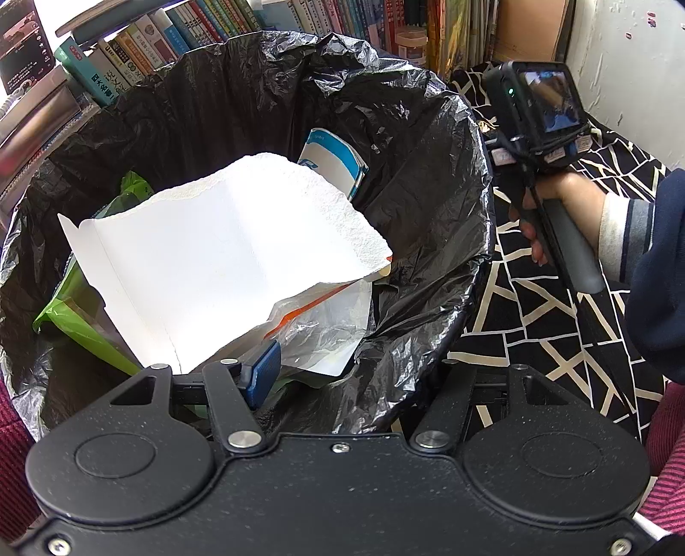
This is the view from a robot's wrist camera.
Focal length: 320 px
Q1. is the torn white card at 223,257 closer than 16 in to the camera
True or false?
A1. True

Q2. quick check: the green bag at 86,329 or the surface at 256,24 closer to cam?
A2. The green bag at 86,329

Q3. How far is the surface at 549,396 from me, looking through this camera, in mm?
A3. 73 mm

